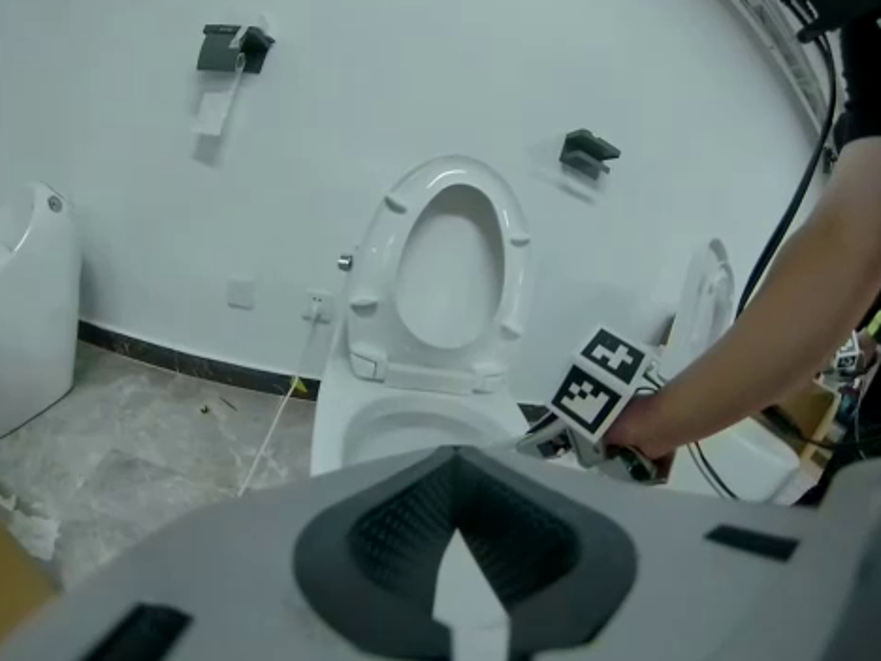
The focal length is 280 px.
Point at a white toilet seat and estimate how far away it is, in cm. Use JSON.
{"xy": [437, 294], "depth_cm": 57.4}
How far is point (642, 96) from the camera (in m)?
0.852
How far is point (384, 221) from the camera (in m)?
0.483
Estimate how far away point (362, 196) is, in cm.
76.5
